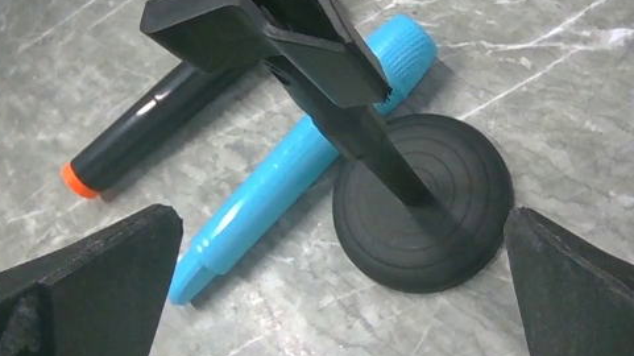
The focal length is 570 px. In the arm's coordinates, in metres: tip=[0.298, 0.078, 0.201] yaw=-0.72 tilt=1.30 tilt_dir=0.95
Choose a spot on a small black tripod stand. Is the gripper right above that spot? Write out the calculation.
Small black tripod stand: at (425, 187)
Spot straight below the gripper: (471, 316)
Offset right in the picture ≈ -0.016 m
Offset up in the picture ≈ 0.068 m
Picture right, in the arm's axes = (cos(yaw), sin(yaw)) = (cos(-0.72), sin(-0.72)) = (0.752, -0.659)
Picture up, in the arm's axes = (-sin(yaw), cos(yaw)) = (0.659, 0.752)
Move = offset right × picture right + offset up × picture up = -0.016 × (0.752, -0.659) + 0.068 × (0.659, 0.752) = (0.033, 0.062) m
New position = tip + move = (0.298, 0.078) + (0.033, 0.062) = (0.331, 0.140) m
Length of the move = √(0.033² + 0.062²) = 0.070 m
Lined up (within 0.02 m)? 0.070 ≥ 0.02, so no
